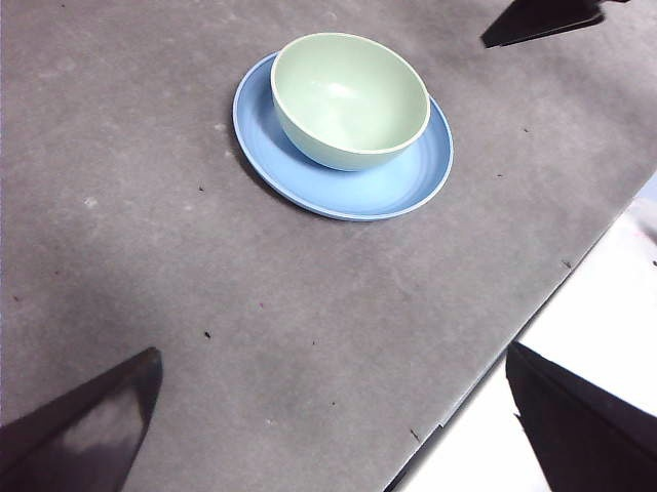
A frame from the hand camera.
Which direction, up or down in its own view, must the hand go to point right at the pale mint-green ridged ceramic bowl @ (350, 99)? -> up
My fingers vs the pale mint-green ridged ceramic bowl: how far apart, left to right? (Unit: cm) -> 1.3 cm to the right
In the direction the gripper is pointing, how far off is the pale mint-green ridged ceramic bowl? (Unit: cm) -> approximately 37.1 cm
tool tip to the blue plate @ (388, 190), distance please
(Unit: cm) -> approximately 30.7 cm
